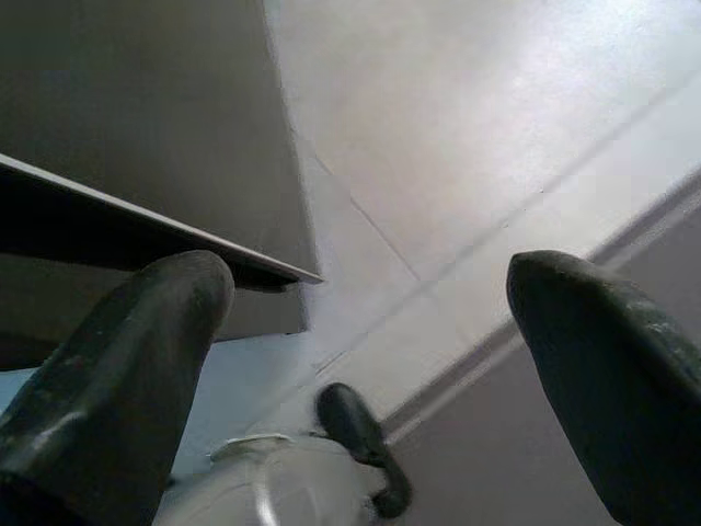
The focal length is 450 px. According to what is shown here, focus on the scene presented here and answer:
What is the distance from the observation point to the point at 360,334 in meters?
0.651

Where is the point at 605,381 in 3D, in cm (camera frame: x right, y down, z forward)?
(4.1, 2.0, 7.0)

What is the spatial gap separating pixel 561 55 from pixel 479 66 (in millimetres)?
122

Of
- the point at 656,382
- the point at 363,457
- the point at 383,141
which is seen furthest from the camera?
the point at 383,141

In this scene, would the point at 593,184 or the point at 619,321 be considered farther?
the point at 593,184

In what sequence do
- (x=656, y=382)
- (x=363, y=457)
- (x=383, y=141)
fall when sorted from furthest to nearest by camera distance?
(x=383, y=141), (x=363, y=457), (x=656, y=382)

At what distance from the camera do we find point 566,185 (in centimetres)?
63.3

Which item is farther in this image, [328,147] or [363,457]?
[328,147]

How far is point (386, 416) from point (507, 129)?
0.453 m

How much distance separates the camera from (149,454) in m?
0.068

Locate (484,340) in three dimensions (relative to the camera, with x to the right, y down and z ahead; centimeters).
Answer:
(18.7, 11.6, 62.0)

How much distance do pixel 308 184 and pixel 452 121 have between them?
0.243 m

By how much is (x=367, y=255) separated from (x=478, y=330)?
191 mm

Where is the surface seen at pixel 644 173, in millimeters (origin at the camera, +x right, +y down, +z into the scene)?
(411, -116, 619)

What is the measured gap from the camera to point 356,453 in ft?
1.883

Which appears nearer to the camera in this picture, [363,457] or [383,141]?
[363,457]

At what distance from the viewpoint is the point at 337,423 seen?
0.602 meters

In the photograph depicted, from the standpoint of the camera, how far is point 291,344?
0.668 m

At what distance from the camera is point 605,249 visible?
62.0 cm

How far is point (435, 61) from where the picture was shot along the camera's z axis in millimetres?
698

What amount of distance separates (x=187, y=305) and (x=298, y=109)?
0.706m

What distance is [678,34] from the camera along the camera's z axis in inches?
25.78

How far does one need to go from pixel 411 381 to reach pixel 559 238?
290mm
